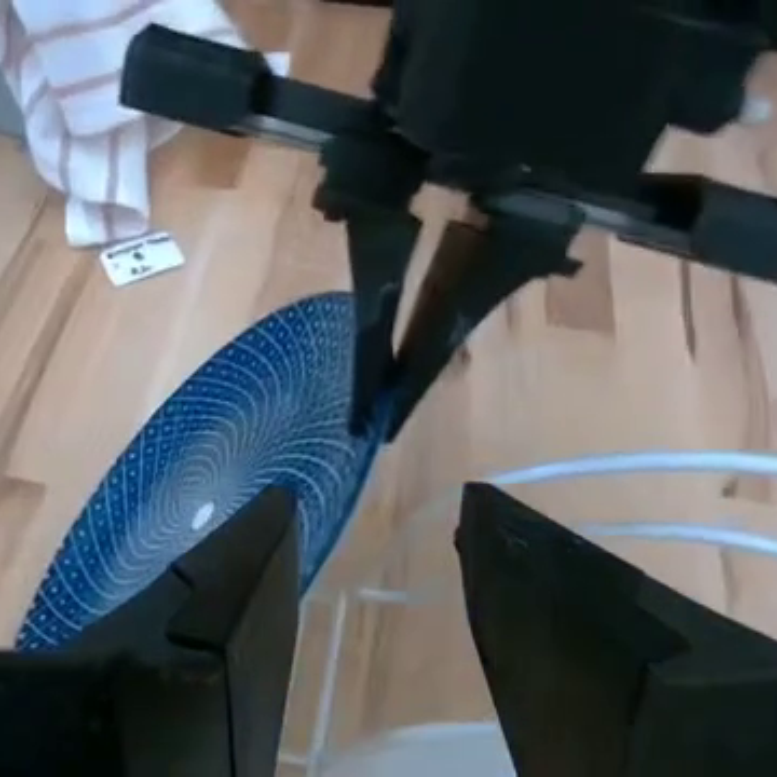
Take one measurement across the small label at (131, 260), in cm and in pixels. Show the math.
True span ≈ 4.8 cm
Edges: (106, 270), (175, 245)
Span in the image = √((175 − 106)² + (270 − 245)²) = 73 px
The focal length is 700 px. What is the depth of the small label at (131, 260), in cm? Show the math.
Depth = focal length × true span / span in the image = 700 × 4.8 / 73 = 46.0 cm
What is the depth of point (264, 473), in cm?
25.4
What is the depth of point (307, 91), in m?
0.191
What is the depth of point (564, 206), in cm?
19.0
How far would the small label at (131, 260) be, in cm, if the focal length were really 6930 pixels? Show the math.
Depth = focal length × true span / span in the image = 6930 × 4.8 / 73 = 455.7 cm
